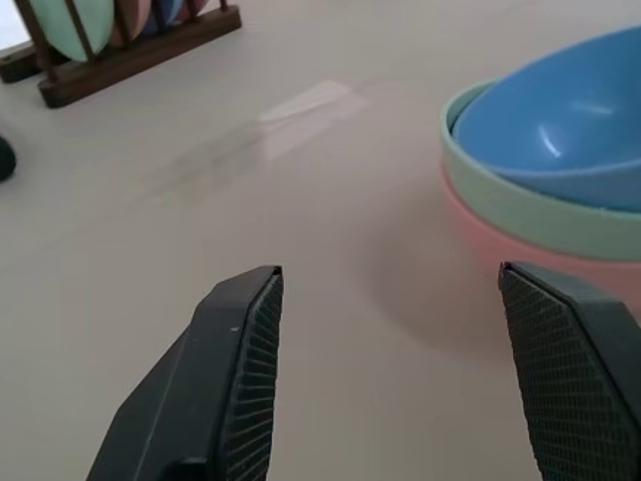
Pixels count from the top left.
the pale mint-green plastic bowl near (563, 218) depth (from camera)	0.201 metres
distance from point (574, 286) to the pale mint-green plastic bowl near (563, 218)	0.129 metres
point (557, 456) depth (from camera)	0.077 metres
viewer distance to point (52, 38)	0.559 metres
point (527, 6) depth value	0.545 metres
